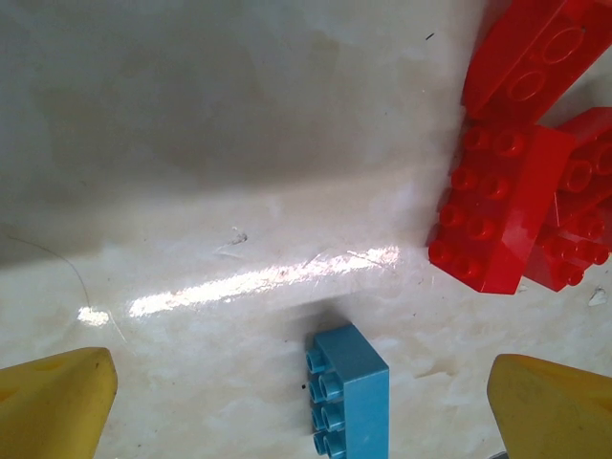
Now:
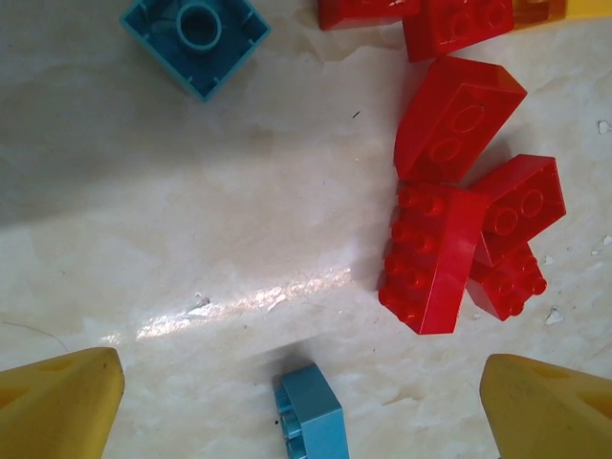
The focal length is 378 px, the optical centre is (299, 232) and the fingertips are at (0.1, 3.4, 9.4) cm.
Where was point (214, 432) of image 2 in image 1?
[236, 392]
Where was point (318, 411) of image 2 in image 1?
[363, 371]
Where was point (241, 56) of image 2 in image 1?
out of view
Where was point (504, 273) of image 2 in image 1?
[566, 238]
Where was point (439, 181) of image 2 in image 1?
[510, 124]
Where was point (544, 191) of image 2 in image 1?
out of view
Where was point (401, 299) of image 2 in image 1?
[458, 254]
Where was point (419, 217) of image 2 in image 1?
[490, 160]
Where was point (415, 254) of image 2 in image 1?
[479, 203]
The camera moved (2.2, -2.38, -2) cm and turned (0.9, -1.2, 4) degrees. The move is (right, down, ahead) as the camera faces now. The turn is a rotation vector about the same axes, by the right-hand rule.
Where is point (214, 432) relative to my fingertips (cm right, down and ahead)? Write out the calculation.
In image 1: (236, 392)
Lens distortion: small
Corrected for the turn = (236, 392) rotated by (-0.9, 1.2, -4) degrees = (255, 402)
Shift in x = 255 − 214 = 41 px
Pixels from centre = 255 − 299 = -44 px
Depth = (focal length × move right − pixels from centre × move ahead) ÷ shift = (378 × 2.2 − (-44) × (-2)) ÷ 41 = (831.6 − 88) ÷ 41 = 743.6 ÷ 41 = 18.1 cm
Right of the camera = (x − centre x) × depth ÷ focal length = (214 − 299) × 18.1 ÷ 378 = -4.1 cm
Down from the camera = (y − centre y) × depth ÷ focal length = (432 − 232) × 18.1 ÷ 378 = 9.6 cm
Offset = (right, down, depth) − fingertips = (-4.1, 9.6, 18.1) − (0.1, 3.4, 9.4) = (-4.2, 6.2, 8.7) cm
Is that point where the fingertips would close? no
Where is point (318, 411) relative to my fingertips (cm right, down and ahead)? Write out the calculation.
In image 1: (363, 371)
Lens distortion: small
Corrected for the turn = (363, 371) rotated by (-0.9, 1.2, -4) degrees = (381, 373)
Shift in x = 381 − 318 = 63 px
Pixels from centre = 381 − 299 = 82 px
Depth = (focal length × move right − pixels from centre × move ahead) ÷ shift = (378 × 2.2 − 82 × (-2)) ÷ 63 = (831.6 − (-164)) ÷ 63 = 995.6 ÷ 63 = 15.8 cm
Right of the camera = (x − centre x) × depth ÷ focal length = (318 − 299) × 15.8 ÷ 378 = 0.8 cm
Down from the camera = (y − centre y) × depth ÷ focal length = (411 − 232) × 15.8 ÷ 378 = 7.5 cm
Offset = (right, down, depth) − fingertips = (0.8, 7.5, 15.8) − (0.1, 3.4, 9.4) = (0.7, 4.1, 6.4) cm
Is that point where the fingertips would close? no
